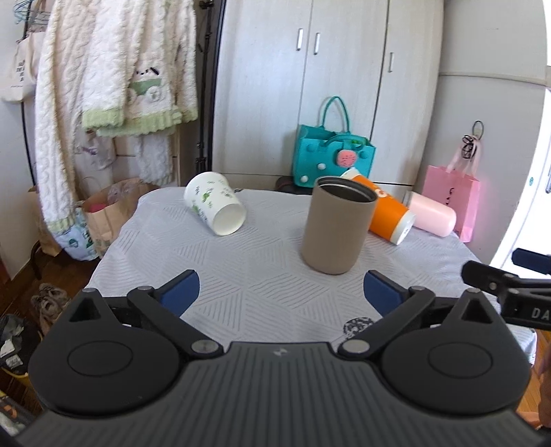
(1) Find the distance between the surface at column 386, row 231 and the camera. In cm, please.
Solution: 37.7 centimeters
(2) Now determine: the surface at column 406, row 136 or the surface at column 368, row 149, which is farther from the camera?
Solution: the surface at column 406, row 136
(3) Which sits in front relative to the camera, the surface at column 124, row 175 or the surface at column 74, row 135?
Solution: the surface at column 74, row 135
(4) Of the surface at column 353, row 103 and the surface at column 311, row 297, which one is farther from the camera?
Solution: the surface at column 353, row 103
